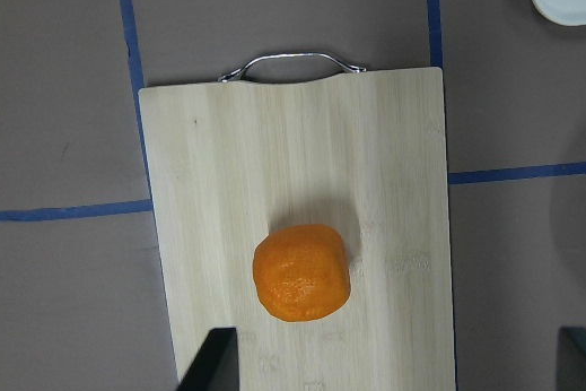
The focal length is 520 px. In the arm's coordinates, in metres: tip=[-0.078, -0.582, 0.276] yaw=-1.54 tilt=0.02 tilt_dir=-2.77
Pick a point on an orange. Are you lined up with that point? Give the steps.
Orange: at (302, 271)
Where the gripper would land: (368, 179)
Offset right in the image ≈ -0.050 m
Offset up in the image ≈ -0.052 m
Image right, in the arm's axes = (cos(yaw), sin(yaw)) = (cos(-1.54), sin(-1.54)) = (0.031, -1.000)
Image up, in the arm's axes = (-sin(yaw), cos(yaw)) = (1.000, 0.031)
Move = offset right × image right + offset up × image up = -0.050 × (0.031, -1.000) + (-0.052) × (1.000, 0.031) = (-0.054, 0.048) m
Target = tip + move = (-0.078, -0.582) + (-0.054, 0.048) = (-0.132, -0.534) m
Length of the move = √((-0.054)² + 0.048²) = 0.072 m
Lined up (within 0.02 m)? 0.072 ≥ 0.02, so no
